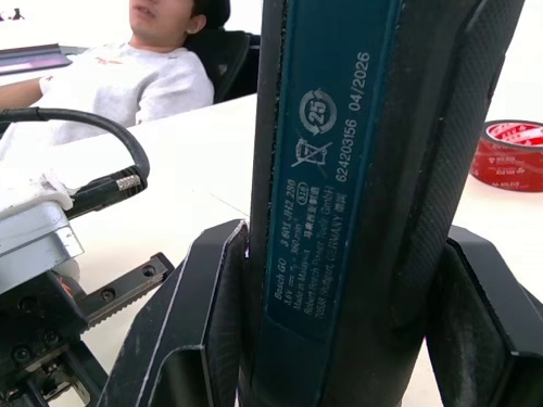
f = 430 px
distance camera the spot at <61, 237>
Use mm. 110
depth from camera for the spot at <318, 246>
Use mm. 65
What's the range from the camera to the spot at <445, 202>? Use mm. 64
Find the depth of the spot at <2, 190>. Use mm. 104
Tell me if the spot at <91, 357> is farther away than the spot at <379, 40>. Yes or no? Yes.
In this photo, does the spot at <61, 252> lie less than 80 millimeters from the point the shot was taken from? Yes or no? No.
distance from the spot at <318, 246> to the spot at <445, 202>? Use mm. 20
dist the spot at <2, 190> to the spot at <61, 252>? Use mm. 20
